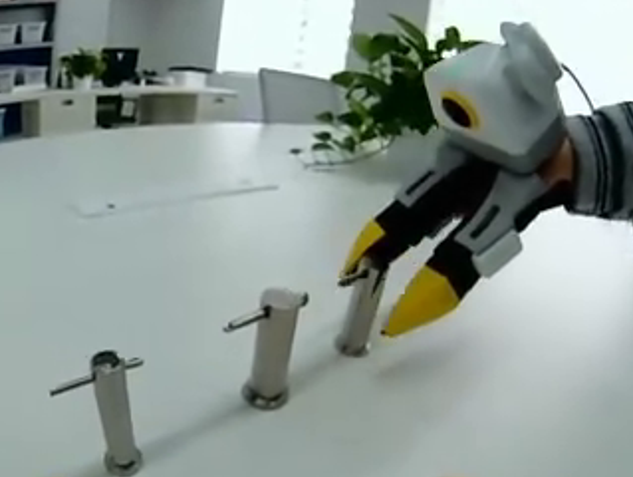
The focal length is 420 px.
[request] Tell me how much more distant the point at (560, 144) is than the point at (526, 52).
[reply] With the point at (526, 52) set to zero depth, the point at (560, 144) sits at 0.032m.
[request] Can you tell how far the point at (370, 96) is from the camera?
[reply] The point at (370, 96) appears at a camera distance of 0.891m.
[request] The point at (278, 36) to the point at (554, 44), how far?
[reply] The vector from the point at (278, 36) to the point at (554, 44) has a length of 2.428m.
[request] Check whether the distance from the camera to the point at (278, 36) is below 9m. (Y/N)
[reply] Y
